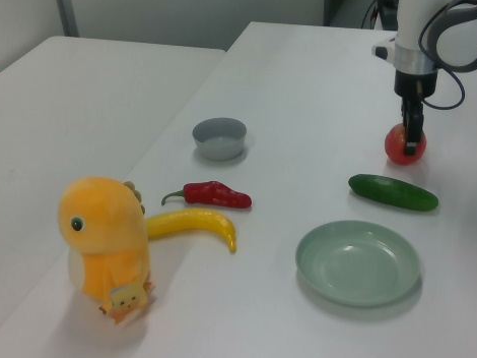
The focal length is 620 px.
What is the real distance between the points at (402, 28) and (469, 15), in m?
0.160
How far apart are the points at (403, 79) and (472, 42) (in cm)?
20.2
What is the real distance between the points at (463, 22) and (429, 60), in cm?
15.2
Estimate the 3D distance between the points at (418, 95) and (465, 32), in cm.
21.0
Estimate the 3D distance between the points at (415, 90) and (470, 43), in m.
0.197
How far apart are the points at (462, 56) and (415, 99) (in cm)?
19.2
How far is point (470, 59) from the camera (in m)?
0.953
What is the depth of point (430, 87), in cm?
113.3
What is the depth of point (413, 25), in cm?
105.4
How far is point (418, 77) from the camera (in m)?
1.143
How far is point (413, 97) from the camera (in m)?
1.140
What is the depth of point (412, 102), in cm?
114.7
